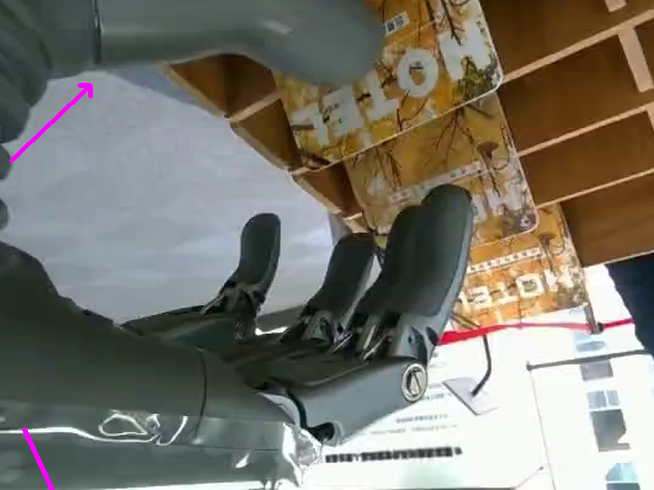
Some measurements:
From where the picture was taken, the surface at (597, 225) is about 17.4cm away.
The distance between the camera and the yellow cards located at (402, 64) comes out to 11.6cm.
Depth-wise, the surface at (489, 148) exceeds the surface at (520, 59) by 2.5cm.
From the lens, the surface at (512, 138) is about 14.4cm away.
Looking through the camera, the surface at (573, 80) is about 13.6cm away.
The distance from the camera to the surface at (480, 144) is 14.7cm.
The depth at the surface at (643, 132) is 14.4cm.
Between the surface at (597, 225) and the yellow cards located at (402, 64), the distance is 10.1cm.
